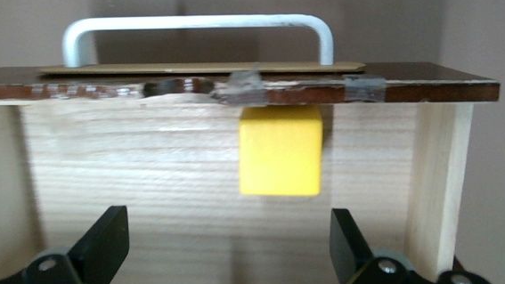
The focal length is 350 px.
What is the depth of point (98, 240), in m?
0.122
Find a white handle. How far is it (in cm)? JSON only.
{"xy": [73, 41], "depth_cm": 21.6}
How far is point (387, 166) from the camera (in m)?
0.264
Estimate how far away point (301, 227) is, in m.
0.281
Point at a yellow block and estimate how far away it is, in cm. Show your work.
Pixel: (280, 136)
Edges: (240, 150), (321, 150)
Size in pixels = 321 − 240 = 81 px
Real size ≈ 4.9 cm
Depth = focal length × real size ÷ size in pixels = 350 × 4.9 ÷ 81 = 21.2 cm
